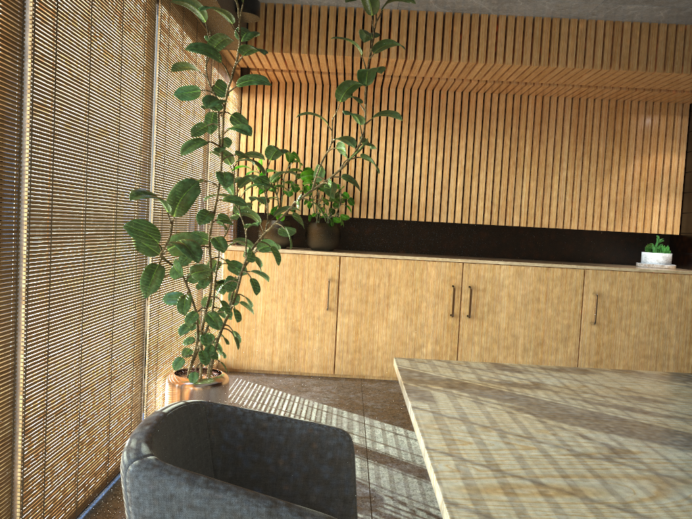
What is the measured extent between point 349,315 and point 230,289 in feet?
6.65

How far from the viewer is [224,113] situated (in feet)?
11.6

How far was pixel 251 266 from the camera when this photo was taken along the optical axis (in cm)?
602

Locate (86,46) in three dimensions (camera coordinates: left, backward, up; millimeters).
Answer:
(1199, -2766, 981)

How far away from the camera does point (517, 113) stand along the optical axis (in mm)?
6525

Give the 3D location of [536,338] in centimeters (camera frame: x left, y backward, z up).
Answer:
(-192, -604, -80)

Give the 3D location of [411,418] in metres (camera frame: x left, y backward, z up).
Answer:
(-0.22, -1.98, -0.53)

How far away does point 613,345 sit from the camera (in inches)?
238

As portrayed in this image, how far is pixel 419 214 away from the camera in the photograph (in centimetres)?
659

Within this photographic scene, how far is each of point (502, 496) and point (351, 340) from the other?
4.71 m

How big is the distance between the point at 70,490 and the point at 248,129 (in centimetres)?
210

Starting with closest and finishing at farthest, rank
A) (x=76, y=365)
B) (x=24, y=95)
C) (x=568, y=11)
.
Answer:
1. (x=24, y=95)
2. (x=76, y=365)
3. (x=568, y=11)

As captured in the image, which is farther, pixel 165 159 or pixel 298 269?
pixel 298 269

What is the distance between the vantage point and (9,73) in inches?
85.4

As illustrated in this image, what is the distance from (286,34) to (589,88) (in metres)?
3.10

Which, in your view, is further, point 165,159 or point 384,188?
point 384,188

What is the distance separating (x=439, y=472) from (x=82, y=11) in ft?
8.23

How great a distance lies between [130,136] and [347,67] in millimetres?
2933

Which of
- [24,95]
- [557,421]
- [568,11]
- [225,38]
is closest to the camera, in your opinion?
[557,421]

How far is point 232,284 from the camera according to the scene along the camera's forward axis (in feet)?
14.0

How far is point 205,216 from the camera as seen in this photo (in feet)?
12.0

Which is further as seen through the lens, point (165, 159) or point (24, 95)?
point (165, 159)

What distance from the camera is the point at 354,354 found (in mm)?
6061
